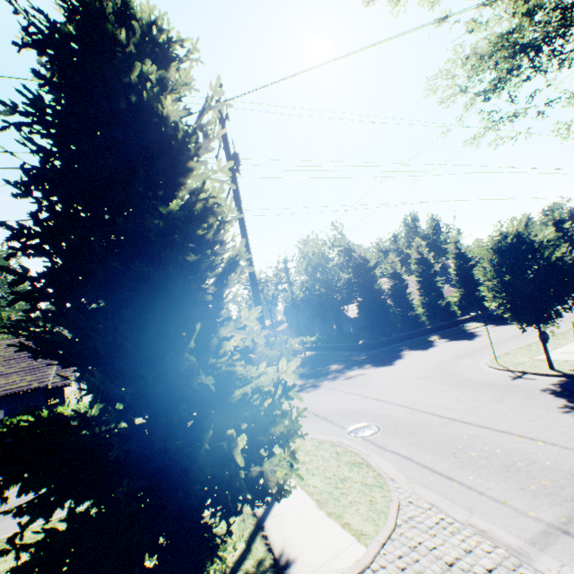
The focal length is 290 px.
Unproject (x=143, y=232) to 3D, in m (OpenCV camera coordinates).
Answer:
(-2.36, -0.89, 4.73)

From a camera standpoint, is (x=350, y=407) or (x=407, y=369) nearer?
(x=350, y=407)

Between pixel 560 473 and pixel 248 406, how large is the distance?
643 centimetres

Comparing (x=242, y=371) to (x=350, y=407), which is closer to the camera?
(x=242, y=371)

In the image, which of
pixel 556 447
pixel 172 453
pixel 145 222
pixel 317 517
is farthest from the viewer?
pixel 556 447

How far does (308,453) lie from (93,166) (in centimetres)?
922

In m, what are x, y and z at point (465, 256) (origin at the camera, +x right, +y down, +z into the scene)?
(22.29, -3.87, 35.94)

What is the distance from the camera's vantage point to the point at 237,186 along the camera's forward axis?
913 cm

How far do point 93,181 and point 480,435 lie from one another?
10845mm

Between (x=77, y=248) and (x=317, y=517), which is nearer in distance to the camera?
(x=77, y=248)

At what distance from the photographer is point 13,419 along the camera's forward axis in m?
18.0

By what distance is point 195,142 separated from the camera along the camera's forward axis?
20.0 ft

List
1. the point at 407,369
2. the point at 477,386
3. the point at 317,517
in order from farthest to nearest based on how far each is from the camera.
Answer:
the point at 407,369 > the point at 477,386 > the point at 317,517

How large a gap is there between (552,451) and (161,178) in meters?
10.5

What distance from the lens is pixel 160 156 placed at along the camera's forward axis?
5.56 metres

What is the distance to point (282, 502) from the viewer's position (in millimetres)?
6602

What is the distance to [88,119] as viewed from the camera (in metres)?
4.61

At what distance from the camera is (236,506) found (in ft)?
13.1

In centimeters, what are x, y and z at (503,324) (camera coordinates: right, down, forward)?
(2024, 348, 2681)

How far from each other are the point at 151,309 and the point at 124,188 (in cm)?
217

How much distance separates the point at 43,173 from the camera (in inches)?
201

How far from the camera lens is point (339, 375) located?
64.2 ft

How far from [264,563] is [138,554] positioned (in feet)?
7.11
